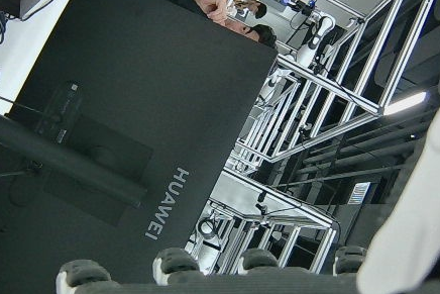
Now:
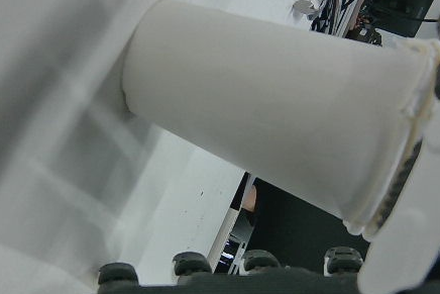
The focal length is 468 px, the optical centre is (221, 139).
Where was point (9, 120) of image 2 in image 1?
out of view
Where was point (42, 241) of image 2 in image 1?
out of view
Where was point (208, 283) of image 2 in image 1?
on the gripper
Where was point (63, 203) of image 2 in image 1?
out of view
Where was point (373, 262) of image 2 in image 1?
on the gripper
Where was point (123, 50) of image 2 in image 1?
out of view
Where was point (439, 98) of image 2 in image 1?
on the gripper
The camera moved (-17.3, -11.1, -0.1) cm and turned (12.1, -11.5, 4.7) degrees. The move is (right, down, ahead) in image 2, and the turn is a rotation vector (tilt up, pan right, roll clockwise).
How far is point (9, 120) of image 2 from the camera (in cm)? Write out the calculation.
Same point in image 1: out of view, so can't triangulate
Depth by eye ≈ 13.4 cm
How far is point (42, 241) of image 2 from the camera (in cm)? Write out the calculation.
Same point in image 1: out of view, so can't triangulate
Depth by eye ≈ 17.7 cm
